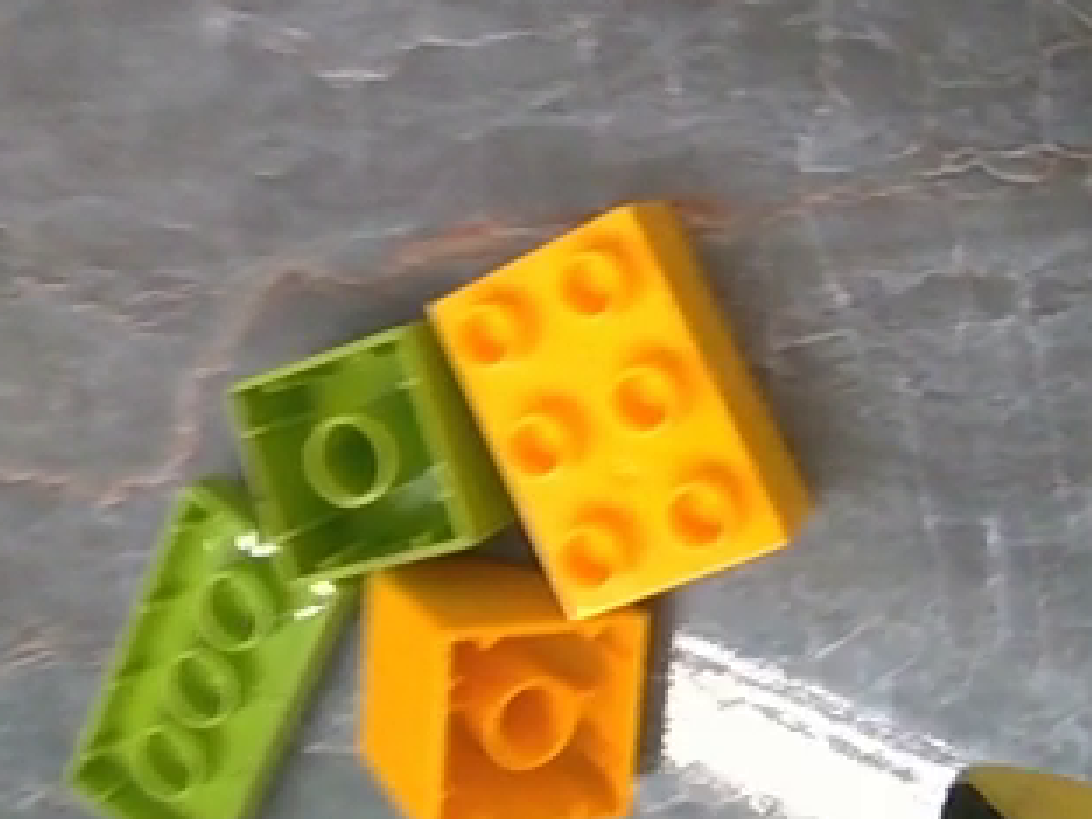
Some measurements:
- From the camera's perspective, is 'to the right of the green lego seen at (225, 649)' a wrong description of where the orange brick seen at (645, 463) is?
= no
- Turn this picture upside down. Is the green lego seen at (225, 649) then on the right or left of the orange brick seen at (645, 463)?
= right
